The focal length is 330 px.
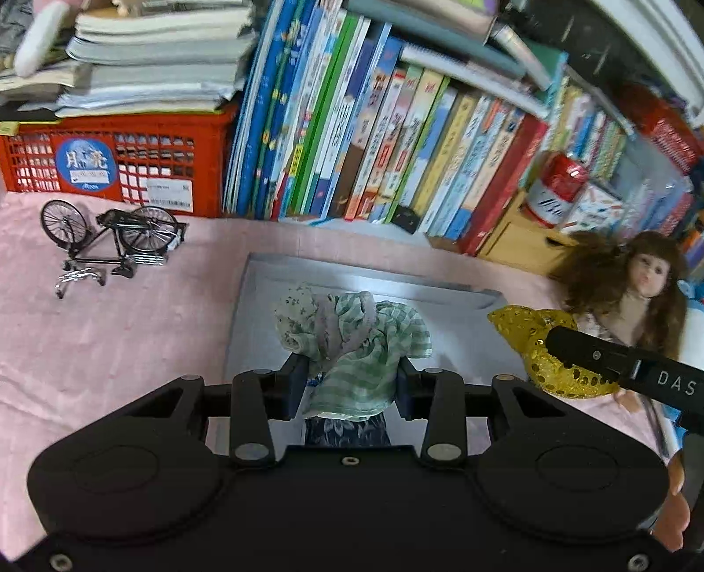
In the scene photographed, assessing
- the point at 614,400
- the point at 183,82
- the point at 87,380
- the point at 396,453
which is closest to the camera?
the point at 396,453

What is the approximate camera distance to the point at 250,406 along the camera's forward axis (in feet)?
0.255

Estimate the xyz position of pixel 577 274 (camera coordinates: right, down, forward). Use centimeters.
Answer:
(36.6, -0.4, 43.8)

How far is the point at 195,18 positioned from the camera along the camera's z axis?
0.195m

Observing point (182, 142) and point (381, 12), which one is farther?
point (182, 142)

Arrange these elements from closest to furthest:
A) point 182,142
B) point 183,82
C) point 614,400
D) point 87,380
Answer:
point 87,380 < point 183,82 < point 182,142 < point 614,400

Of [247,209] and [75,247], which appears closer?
[75,247]

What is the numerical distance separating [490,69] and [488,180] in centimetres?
16.0

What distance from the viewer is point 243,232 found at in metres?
0.362

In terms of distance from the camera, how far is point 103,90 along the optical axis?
0.217 metres

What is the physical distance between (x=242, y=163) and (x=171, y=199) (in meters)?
0.095

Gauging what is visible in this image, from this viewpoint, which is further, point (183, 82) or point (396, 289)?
point (396, 289)

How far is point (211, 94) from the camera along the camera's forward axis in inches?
9.63

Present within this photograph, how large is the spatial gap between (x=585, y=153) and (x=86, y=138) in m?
0.703

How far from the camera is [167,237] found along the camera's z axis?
12.29 inches

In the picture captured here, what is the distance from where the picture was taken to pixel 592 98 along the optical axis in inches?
13.23

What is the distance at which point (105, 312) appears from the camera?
243 mm

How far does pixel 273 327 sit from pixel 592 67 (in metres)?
0.817

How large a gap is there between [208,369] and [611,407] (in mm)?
519

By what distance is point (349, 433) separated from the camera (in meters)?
0.215

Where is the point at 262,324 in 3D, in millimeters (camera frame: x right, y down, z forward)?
(-80, 44, 289)

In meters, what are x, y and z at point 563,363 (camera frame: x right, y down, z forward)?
(0.126, 0.051, 0.160)

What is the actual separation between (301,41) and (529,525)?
1.132 feet
